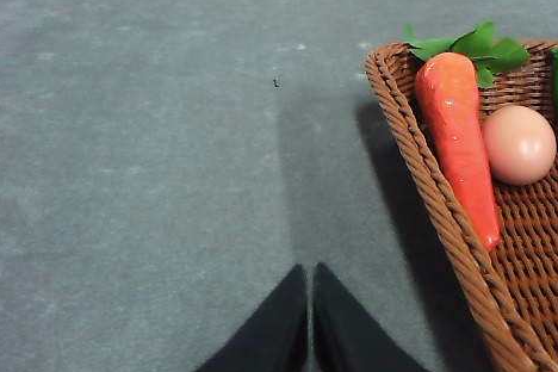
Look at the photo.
Trimming the picture strip by strip from its top, does the pinkish egg seen at (520, 141) survive longer than the carrot?
yes
Suppose the image is rotated 180 degrees. Which of the pinkish egg seen at (520, 141) or the carrot would end up nearer the top edge?
the pinkish egg
If a marble started at the carrot and rolled straight toward the left edge of the photo, would it cross the photo's centre line?
yes
